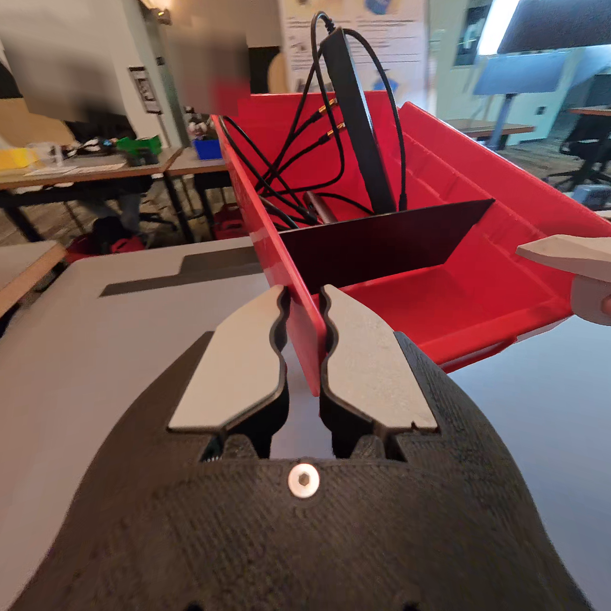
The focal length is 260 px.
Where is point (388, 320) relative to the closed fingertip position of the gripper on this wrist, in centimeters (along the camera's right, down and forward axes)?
(7.4, 2.3, 8.3)

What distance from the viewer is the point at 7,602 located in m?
0.20

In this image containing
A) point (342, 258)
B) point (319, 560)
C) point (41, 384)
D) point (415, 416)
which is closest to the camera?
point (319, 560)

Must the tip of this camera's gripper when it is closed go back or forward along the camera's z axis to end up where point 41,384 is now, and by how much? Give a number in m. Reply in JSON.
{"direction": "forward", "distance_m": 0.217}

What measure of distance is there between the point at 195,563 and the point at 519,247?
0.24 meters

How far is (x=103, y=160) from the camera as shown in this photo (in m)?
1.68

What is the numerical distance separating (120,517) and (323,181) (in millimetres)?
356

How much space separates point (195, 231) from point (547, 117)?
652.2 centimetres

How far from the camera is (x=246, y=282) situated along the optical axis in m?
0.54

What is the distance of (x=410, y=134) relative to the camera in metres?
0.29

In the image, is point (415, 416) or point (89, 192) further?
point (89, 192)

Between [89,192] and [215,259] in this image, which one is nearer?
[215,259]

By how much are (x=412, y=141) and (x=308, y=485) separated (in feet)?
1.11

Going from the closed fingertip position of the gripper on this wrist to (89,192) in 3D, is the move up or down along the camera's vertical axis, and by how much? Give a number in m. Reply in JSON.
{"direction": "up", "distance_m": 0.658}

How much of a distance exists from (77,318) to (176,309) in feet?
0.59

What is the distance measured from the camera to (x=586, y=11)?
1.277ft

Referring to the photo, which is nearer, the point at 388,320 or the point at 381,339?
the point at 381,339

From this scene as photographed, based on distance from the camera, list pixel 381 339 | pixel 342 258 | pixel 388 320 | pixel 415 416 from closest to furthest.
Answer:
pixel 415 416 → pixel 381 339 → pixel 342 258 → pixel 388 320

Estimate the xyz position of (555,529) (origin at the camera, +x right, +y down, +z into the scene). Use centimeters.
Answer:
(21.6, 19.3, 22.1)

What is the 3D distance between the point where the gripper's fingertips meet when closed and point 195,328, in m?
0.35

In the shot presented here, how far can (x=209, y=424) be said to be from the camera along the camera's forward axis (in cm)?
6.3

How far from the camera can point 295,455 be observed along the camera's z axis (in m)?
0.28

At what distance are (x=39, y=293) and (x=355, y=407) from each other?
2.451 ft

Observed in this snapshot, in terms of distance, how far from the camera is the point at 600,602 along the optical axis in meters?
0.19

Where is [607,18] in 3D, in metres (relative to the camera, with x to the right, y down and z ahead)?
(0.453, -0.430, 0.384)

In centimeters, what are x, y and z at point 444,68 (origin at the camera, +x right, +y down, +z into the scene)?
(217.0, -369.3, 399.6)

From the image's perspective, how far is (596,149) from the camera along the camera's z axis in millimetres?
2416
